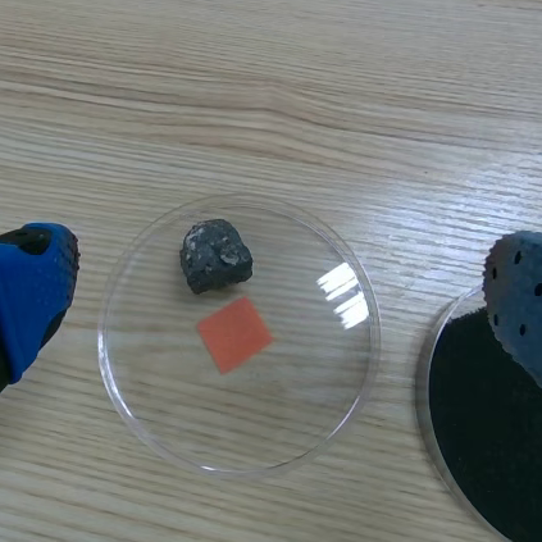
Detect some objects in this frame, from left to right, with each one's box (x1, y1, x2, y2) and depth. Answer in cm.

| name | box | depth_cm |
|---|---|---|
| clear petri dish | [99, 195, 381, 478] | 16.3 |
| dark gray rock | [181, 219, 252, 295] | 16.7 |
| orange paper square | [197, 297, 273, 374] | 17.1 |

